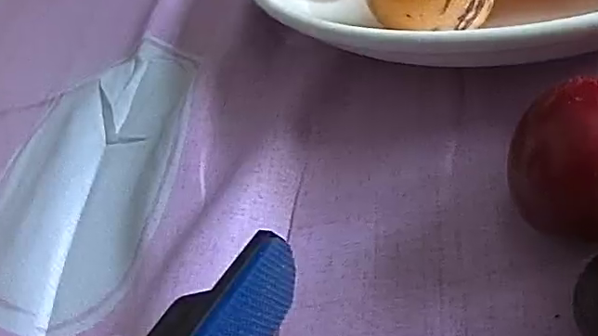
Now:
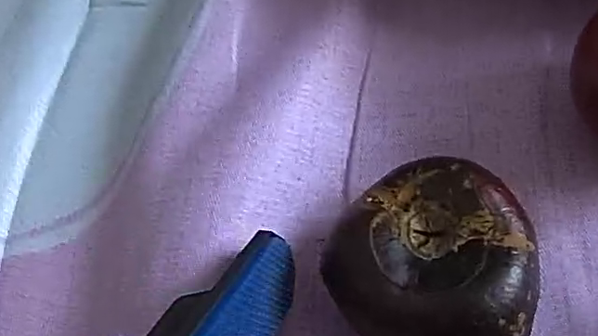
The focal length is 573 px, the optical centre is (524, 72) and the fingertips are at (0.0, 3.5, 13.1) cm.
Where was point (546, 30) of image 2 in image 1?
[452, 131]
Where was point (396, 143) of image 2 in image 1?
[317, 247]
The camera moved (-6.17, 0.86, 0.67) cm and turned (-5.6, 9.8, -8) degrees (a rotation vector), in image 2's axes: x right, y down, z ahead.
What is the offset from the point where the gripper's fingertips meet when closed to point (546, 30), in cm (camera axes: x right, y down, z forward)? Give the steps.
In image 1: (452, 131)
Lens distortion: small
With the camera's turn undone = (452, 131) rotated by (5.6, -9.8, 8) degrees = (346, 58)
Parallax in x = 346 - 546 = -200 px
Pixels from centre = 346 - 524 = -178 px
Depth = (focal length * move right - pixels from centre * move ahead) / parallax = (573 * (-6.17) - (-178) * 0.67) / (-200) = (-3535.41 - (-119.26)) / (-200) = -3416.15 / (-200) = 17.1 cm
Right of the camera = (x - centre x) * depth / focal length = (546 - 524) * 17.1 / 573 = 0.7 cm
Down from the camera = (y - centre y) * depth / focal length = (30 - 72) * 17.1 / 573 = -1.3 cm
Offset = (right, down, depth) - fingertips = (0.7, -1.3, 17.1) - (0.0, 3.5, 13.1) = (0.7, -4.8, 4.0) cm
Between the fingers? no
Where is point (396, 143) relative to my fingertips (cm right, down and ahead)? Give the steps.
In image 1: (317, 247)
Lens distortion: too large to triangulate
Depth by eye ≈ 14.1 cm
Right of the camera = (x - centre x) * depth / focal length = (396 - 524) * 14.1 / 573 = -3.1 cm
Down from the camera = (y - centre y) * depth / focal length = (143 - 72) * 14.1 / 573 = 1.7 cm
Offset = (right, down, depth) - fingertips = (-3.1, 1.7, 14.1) - (0.0, 3.5, 13.1) = (-3.1, -1.8, 1.0) cm
Between the fingers? maybe
